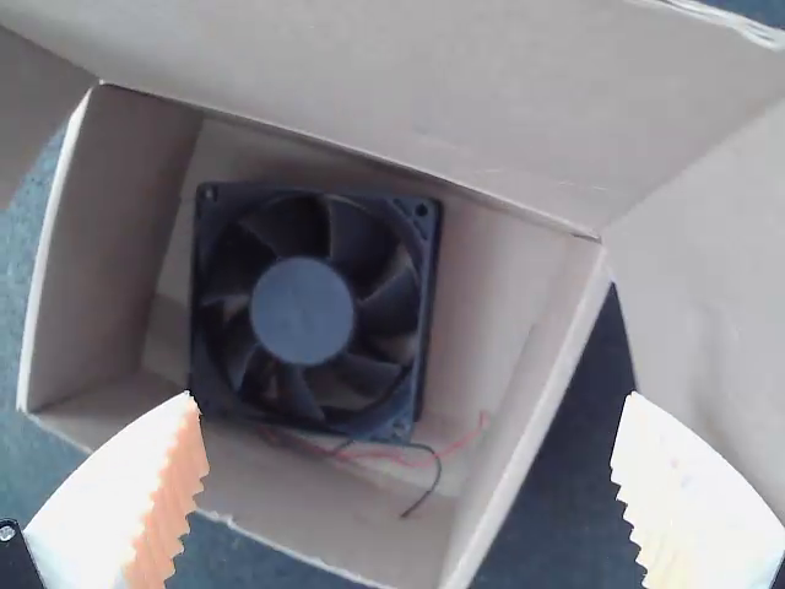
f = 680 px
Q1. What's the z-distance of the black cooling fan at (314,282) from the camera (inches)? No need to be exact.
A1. It's about 10 in away.

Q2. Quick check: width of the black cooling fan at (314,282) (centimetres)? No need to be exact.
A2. I'd put it at 9 cm.

